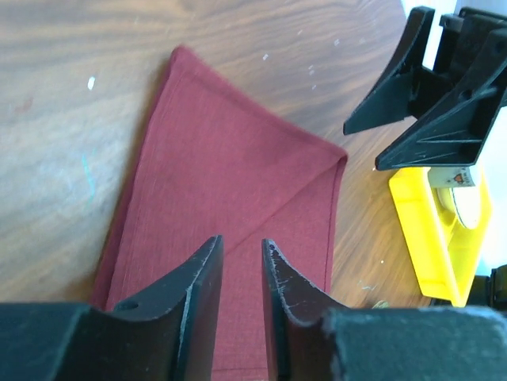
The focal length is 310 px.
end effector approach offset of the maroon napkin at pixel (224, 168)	12.2 centimeters
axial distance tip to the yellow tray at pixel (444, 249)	16.7 centimeters
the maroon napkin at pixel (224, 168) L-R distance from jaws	2.2 centimeters to the left
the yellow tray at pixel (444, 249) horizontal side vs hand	right
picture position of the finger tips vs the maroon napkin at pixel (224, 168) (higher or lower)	lower
